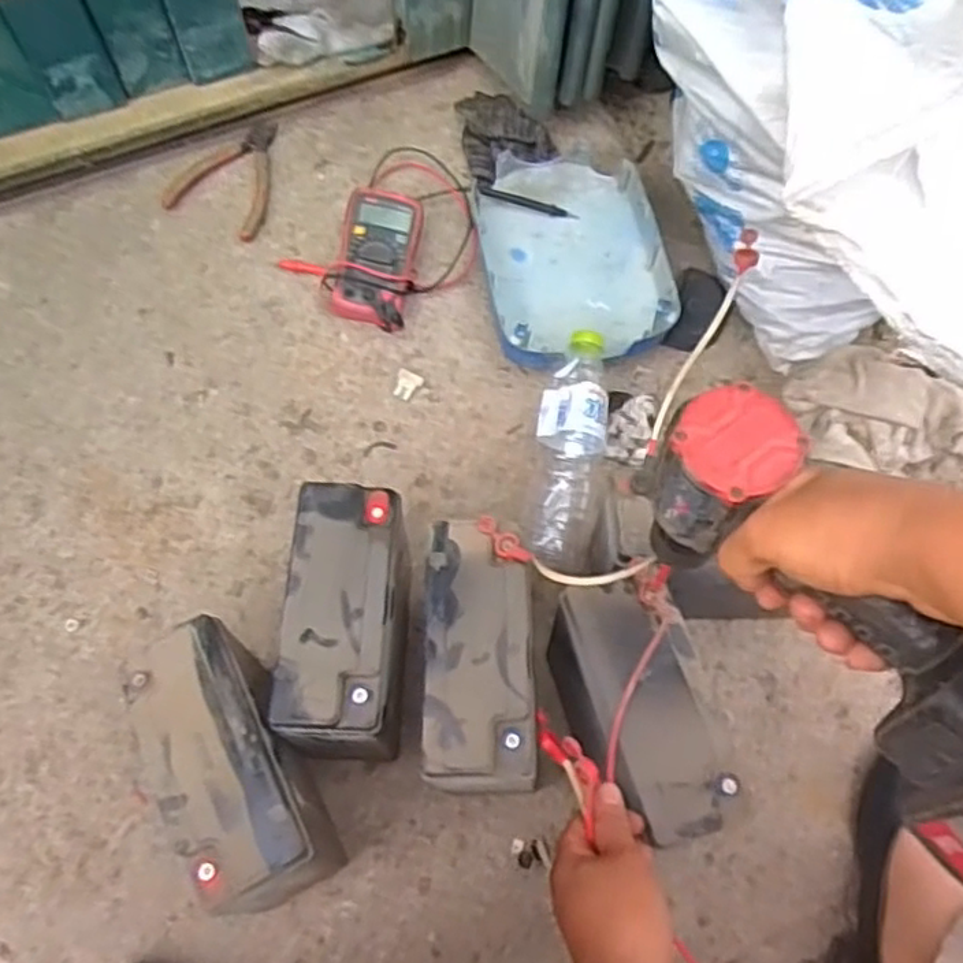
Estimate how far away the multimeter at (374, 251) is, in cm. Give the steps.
Edge pixels: (389, 191), (361, 322)
Actual size across the line of sight ≈ 13.7 cm
Size in the image = √((389 − 361)² + (322 − 191)²) = 134 px
Focal length ≈ 830 px
Distance from the camera = focal length × actual size / size in the image = 830 × 13.7 / 134 = 84.9 cm
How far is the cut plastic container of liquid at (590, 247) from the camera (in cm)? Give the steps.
Edge pixels: (557, 158), (557, 364)
Actual size across the line of sight ≈ 21.4 cm
Size in the image = 364 − 158 = 206 px
Distance from the camera = focal length × actual size / size in the image = 830 × 21.4 / 206 = 86.2 cm
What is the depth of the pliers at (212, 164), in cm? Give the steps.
Edge pixels: (251, 126), (250, 241)
Actual size across the line of sight ≈ 12.5 cm
Size in the image = √((251 − 250)² + (241 − 126)²) = 115 px
Distance from the camera = focal length × actual size / size in the image = 830 × 12.5 / 115 = 90.2 cm
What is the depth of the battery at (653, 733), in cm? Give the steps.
Edge pixels: (575, 589), (681, 844)
Actual size across the line of sight ≈ 20.6 cm
Size in the image = √((681 − 575)² + (844 − 589)²) = 276 px
Distance from the camera = focal length × actual size / size in the image = 830 × 20.6 / 276 = 61.9 cm
